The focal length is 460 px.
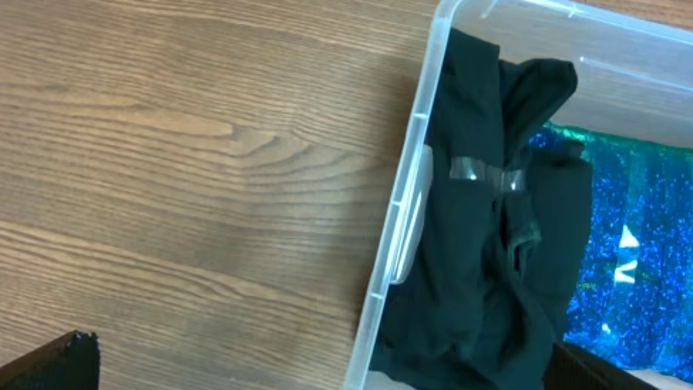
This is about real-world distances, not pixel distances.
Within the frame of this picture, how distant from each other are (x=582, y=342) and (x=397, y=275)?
0.165 m

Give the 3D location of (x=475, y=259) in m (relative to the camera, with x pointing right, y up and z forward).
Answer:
(0.075, -0.038, 0.275)

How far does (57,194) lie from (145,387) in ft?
0.581

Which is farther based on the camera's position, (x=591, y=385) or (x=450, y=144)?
(x=450, y=144)

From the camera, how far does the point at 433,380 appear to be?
12.77 inches

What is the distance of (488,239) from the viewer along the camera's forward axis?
0.287 m

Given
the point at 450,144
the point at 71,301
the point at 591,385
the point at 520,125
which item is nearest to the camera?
the point at 591,385

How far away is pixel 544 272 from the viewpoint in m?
0.303

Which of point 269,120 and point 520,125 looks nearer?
point 520,125

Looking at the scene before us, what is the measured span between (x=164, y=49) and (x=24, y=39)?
0.403ft

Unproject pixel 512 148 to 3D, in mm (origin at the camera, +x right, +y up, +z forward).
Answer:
(104, 29, 297)

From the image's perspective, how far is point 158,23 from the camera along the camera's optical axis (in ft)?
1.290

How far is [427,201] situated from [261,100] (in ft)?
0.616

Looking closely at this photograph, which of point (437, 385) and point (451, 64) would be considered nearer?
point (451, 64)

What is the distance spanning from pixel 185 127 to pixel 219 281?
0.436 ft

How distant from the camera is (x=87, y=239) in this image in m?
0.371

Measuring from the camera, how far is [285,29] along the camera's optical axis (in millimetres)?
400

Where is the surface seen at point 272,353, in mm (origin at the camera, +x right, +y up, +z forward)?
(-61, -130, 374)

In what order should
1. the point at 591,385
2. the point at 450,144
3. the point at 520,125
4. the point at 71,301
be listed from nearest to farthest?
1. the point at 591,385
2. the point at 450,144
3. the point at 520,125
4. the point at 71,301

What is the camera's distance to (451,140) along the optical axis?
0.277 m

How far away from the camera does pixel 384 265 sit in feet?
0.826

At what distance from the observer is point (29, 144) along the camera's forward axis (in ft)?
1.232

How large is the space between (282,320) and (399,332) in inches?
5.18
